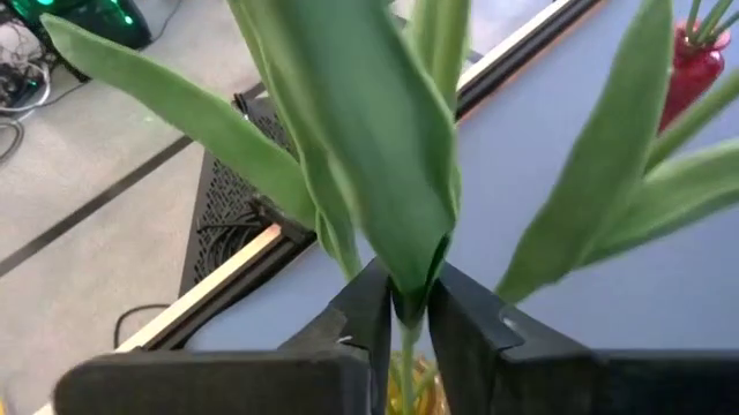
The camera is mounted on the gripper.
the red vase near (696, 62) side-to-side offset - 0.22 m right
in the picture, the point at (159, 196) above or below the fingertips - Above
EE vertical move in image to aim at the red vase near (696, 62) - Up
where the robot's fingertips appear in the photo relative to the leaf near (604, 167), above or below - Below
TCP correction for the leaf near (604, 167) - 0.04 m right and 0.04 m up
